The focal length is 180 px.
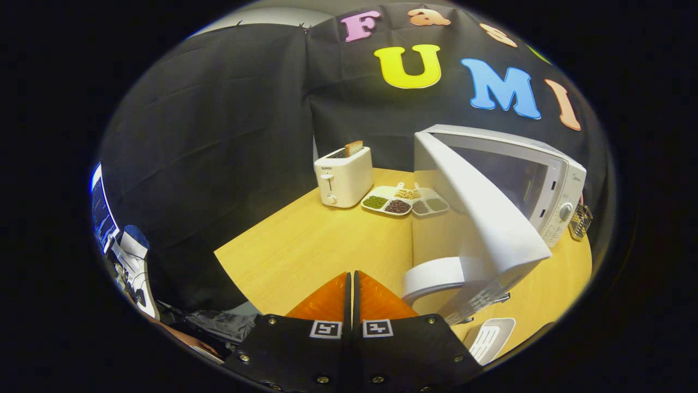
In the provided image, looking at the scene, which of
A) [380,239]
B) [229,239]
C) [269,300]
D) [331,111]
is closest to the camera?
[269,300]

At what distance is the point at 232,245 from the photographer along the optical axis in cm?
41.4

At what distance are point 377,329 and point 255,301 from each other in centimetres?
31.4

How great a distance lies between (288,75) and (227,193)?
782 mm

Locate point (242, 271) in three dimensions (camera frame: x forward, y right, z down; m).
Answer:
(0.328, -0.257, 0.181)

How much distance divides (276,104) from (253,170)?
40.7cm

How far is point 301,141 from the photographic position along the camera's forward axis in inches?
36.37

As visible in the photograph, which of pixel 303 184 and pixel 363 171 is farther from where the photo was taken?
pixel 303 184

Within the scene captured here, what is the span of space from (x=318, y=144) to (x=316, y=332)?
3.566 feet

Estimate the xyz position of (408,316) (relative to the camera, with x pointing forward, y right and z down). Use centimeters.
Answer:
(7.8, 3.1, 7.3)

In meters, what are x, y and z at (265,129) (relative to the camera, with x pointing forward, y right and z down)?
(0.728, -0.433, -0.418)

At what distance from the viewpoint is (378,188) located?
62.0 centimetres

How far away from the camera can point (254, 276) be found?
0.318m

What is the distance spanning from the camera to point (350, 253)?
379 mm

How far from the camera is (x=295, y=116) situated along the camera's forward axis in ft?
2.727

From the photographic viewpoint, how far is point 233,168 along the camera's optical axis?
0.665 metres

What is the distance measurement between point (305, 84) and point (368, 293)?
113.6cm

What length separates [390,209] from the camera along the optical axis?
1.656 ft

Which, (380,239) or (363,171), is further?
(363,171)

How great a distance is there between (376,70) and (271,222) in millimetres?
881

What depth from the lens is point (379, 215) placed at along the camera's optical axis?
1.619 feet

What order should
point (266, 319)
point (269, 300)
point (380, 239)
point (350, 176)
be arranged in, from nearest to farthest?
point (266, 319) < point (269, 300) < point (380, 239) < point (350, 176)

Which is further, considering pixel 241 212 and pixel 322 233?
pixel 241 212
